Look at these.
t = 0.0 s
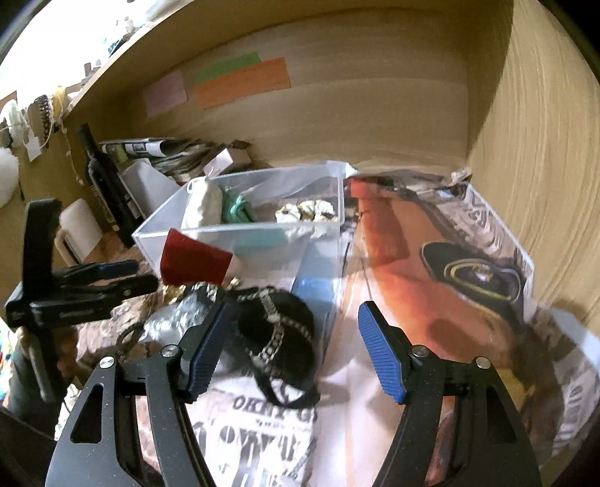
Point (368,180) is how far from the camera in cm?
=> 41.4cm
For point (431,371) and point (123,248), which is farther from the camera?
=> Point (123,248)
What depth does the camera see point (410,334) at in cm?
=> 16.1cm
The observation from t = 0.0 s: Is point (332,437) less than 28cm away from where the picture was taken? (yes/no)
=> Yes
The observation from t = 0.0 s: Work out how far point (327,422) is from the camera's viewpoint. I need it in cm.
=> 12.2cm
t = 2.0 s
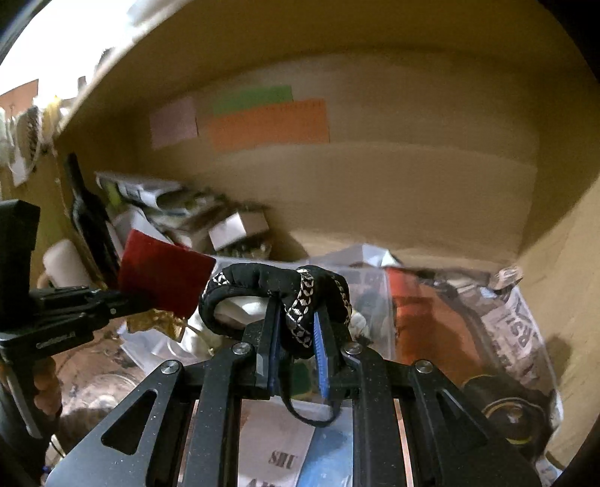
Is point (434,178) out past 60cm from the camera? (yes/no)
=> No
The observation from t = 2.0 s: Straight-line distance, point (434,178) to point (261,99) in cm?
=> 27.0cm
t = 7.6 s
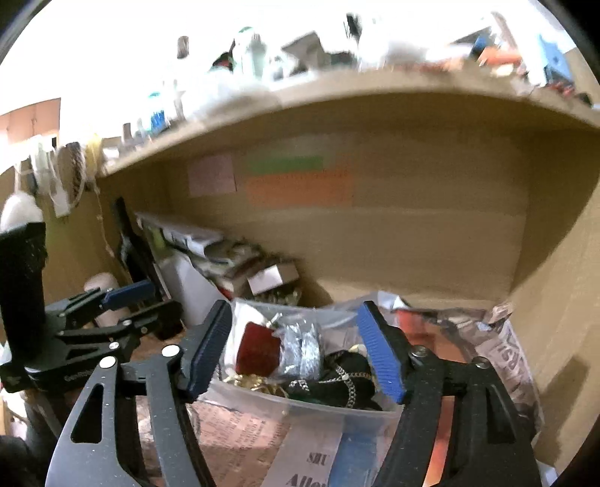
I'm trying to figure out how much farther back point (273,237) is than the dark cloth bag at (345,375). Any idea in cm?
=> 24.3cm
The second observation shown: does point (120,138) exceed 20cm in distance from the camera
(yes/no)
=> Yes
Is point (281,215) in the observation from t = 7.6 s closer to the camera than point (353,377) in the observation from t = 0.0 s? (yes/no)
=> No
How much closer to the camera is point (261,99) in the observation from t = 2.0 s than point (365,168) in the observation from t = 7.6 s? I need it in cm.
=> 5.0cm
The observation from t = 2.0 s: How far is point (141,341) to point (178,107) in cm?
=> 39.9cm
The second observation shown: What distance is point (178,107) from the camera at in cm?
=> 33.8cm
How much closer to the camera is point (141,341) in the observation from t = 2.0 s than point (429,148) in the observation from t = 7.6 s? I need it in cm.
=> 8.7cm
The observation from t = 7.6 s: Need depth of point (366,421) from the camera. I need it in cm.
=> 17.4cm
